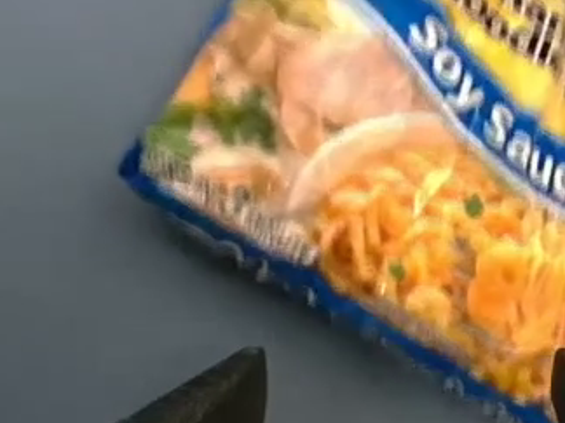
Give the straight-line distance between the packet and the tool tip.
about 4.7 cm
